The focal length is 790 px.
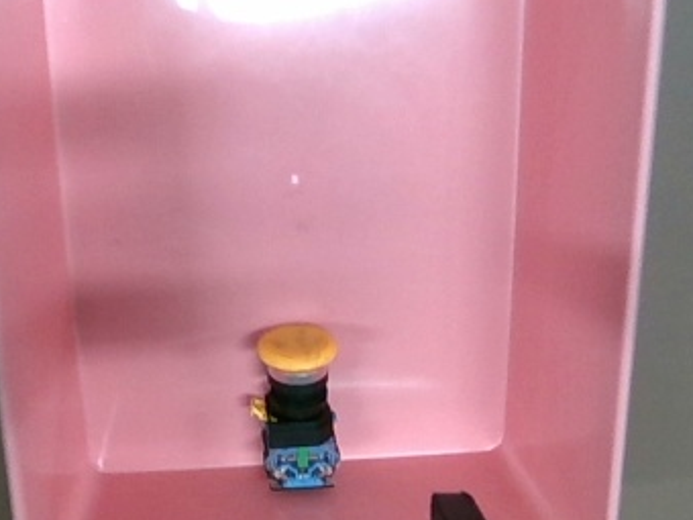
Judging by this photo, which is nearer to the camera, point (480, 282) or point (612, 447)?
point (612, 447)

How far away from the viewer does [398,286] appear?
0.403 metres

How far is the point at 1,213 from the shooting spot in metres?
0.286

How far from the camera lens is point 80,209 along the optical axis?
0.366 meters

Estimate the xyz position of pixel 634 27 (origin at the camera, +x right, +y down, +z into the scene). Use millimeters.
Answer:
(103, -84, 292)

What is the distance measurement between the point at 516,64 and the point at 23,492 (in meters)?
0.286

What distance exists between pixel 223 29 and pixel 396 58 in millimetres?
81

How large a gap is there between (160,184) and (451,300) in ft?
0.515

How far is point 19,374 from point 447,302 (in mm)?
210

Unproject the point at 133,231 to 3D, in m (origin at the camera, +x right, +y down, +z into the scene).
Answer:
(-0.103, -0.014, 0.374)

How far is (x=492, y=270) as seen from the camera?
0.404 m

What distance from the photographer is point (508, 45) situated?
1.209ft

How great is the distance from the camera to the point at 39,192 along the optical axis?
1.091 ft

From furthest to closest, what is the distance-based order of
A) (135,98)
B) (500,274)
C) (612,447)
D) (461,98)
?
(500,274)
(461,98)
(135,98)
(612,447)

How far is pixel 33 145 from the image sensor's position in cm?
32.3

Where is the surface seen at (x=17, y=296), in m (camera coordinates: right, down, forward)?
(-0.132, 0.015, 0.304)

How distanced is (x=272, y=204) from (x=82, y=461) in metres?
0.166

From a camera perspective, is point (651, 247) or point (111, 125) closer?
point (111, 125)

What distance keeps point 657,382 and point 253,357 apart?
214 millimetres

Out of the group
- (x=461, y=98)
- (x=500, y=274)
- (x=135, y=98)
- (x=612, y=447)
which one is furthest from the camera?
(x=500, y=274)

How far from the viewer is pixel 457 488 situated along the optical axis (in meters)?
0.422

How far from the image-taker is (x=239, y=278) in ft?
1.279

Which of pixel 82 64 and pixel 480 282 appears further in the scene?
pixel 480 282
